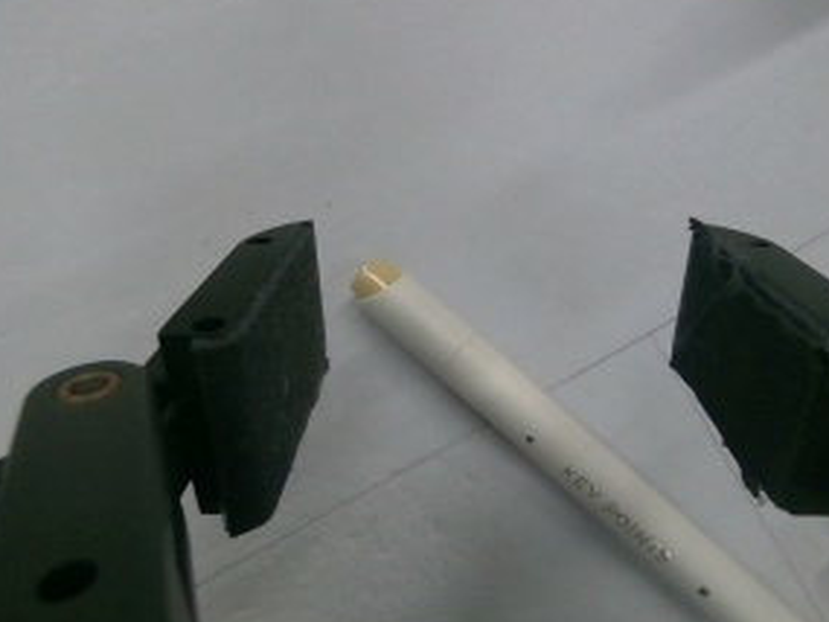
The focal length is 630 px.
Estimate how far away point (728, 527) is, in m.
0.143
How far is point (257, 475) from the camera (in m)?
0.083
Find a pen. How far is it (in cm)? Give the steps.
Pixel: (542, 446)
Edge pixels: (582, 506), (621, 463)
Span in the image = √((621 - 582)² + (506 - 463)²) = 58 px
Actual span ≈ 1.2 cm
Depth = focal length · actual span / span in the image = 630 · 1.2 / 58 = 13.0 cm
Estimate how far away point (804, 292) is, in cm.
8.6
